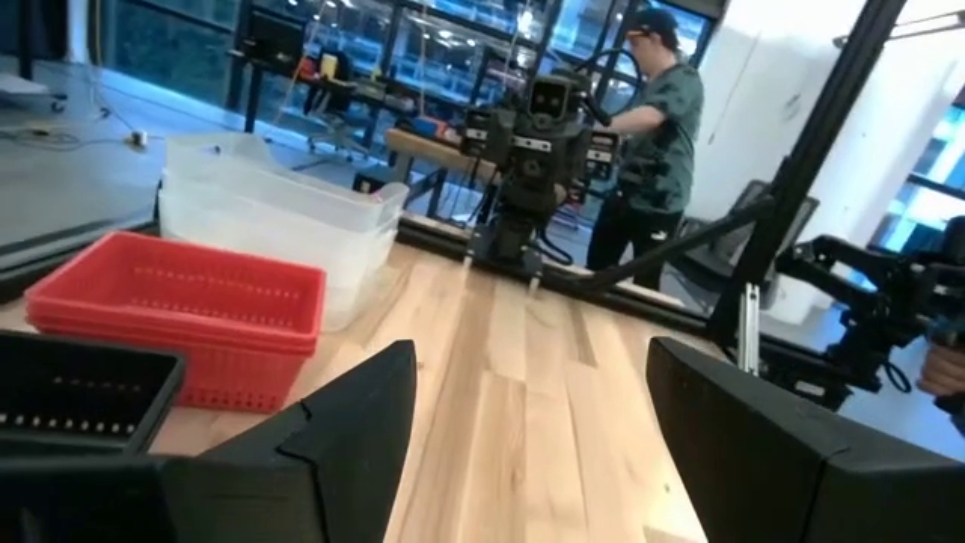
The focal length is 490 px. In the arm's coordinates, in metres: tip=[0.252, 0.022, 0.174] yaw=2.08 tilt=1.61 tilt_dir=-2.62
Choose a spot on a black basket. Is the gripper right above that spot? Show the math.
Black basket: pixel (88, 391)
Where the gripper would land: below the picture
Error right in the picture ≈ -0.184 m
Error up in the picture ≈ 0.123 m
Picture right, in the arm's axes = (cos(yaw), sin(yaw)) = (cos(2.08), sin(2.08)) = (-0.487, 0.873)
Picture up, in the arm's axes = (-sin(yaw), cos(yaw)) = (-0.873, -0.487)
Move = error right × picture right + error up × picture up = -0.184 × (-0.487, 0.873) + 0.123 × (-0.873, -0.487) = (-0.018, -0.221) m
Target = tip + move = (0.252, 0.022) + (-0.018, -0.221) = (0.234, -0.199) m
Length of the move = √((-0.018)² + (-0.221)²) = 0.222 m
Lined up (within 0.02 m)? 0.222 ≥ 0.02, so no
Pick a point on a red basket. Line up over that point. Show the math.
Red basket: pixel (145, 284)
Where the gripper would land: below the picture
Error right in the picture ≈ -0.241 m
Error up in the picture ≈ 0.256 m
Picture right, in the arm's axes = (cos(yaw), sin(yaw)) = (cos(2.08), sin(2.08)) = (-0.487, 0.873)
Picture up, in the arm's axes = (-sin(yaw), cos(yaw)) = (-0.873, -0.487)
Move = error right × picture right + error up × picture up = -0.241 × (-0.487, 0.873) + 0.256 × (-0.873, -0.487) = (-0.106, -0.335) m
Target = tip + move = (0.252, 0.022) + (-0.106, -0.335) = (0.146, -0.313) m
Length of the move = √((-0.106)² + (-0.335)²) = 0.351 m
Lined up to begin with (within 0.02 m)? 0.351 ≥ 0.02, so no
